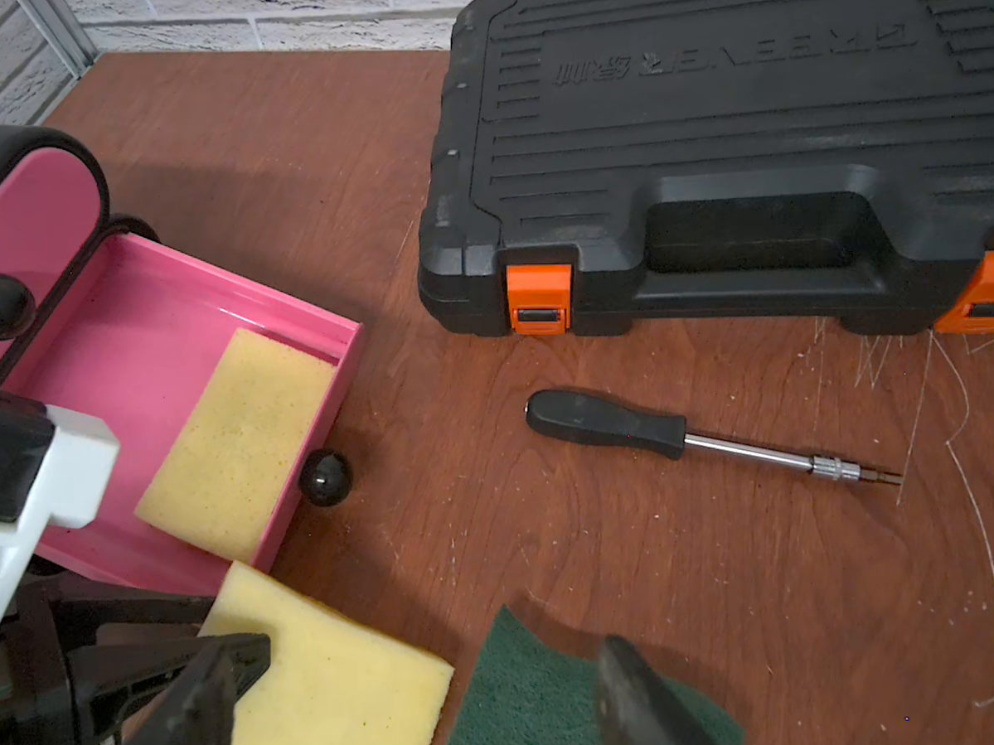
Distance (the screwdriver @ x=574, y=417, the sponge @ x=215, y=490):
0.21 m
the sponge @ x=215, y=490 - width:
0.07 m
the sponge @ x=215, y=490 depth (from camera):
0.31 m
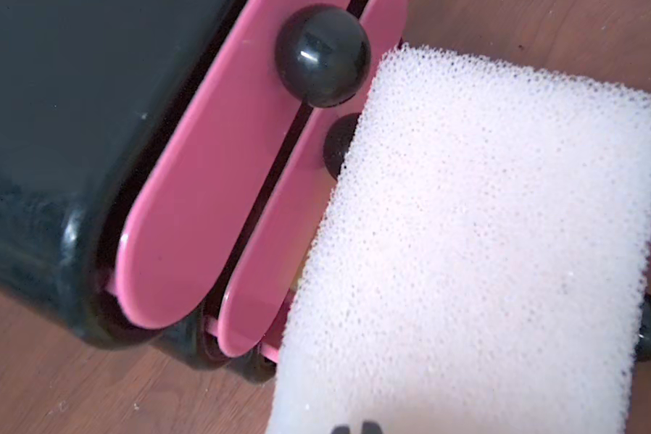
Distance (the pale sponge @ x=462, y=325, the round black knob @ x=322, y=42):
0.09 m
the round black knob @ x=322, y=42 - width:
0.03 m
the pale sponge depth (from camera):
0.11 m
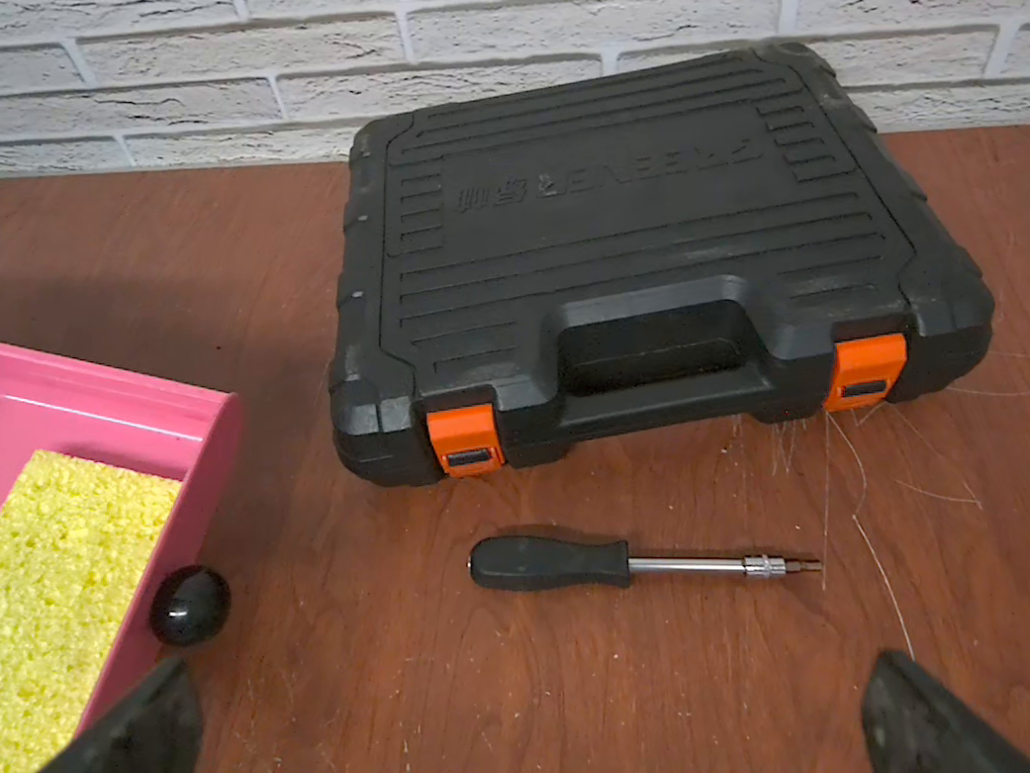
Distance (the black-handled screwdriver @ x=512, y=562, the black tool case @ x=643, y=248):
0.18 m
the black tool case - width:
0.35 m
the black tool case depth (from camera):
0.40 m
